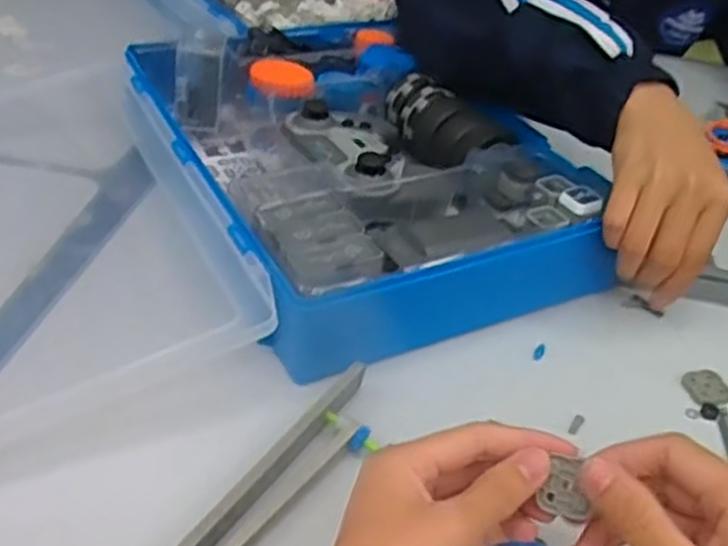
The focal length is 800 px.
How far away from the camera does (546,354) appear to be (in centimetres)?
51.2

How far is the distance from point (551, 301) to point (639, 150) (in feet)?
0.387

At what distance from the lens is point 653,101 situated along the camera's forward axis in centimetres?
53.2

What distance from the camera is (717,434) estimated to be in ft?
1.550

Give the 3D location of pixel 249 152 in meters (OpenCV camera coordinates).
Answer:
(-0.097, -0.102, 0.676)

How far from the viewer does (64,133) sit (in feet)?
2.276

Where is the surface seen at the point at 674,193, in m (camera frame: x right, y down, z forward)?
(0.192, -0.049, 0.493)

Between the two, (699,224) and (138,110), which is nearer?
(699,224)

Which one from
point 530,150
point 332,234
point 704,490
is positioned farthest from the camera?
point 530,150

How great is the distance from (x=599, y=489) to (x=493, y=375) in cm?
18.2

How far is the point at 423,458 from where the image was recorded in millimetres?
341

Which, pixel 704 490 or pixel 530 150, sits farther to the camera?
pixel 530 150

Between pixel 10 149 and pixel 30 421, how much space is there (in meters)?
0.343

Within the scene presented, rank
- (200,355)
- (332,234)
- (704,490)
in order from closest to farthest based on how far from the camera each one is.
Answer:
(704,490)
(200,355)
(332,234)

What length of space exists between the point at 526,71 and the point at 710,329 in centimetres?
22.1

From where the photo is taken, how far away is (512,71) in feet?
1.875

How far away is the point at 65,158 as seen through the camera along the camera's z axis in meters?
0.694

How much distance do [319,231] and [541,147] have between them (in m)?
0.207

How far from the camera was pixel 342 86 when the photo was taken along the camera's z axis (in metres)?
0.687

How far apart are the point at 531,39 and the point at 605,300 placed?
0.631 ft

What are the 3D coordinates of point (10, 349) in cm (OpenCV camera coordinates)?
(-20.7, 4.4, 47.0)

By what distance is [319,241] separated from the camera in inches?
18.56
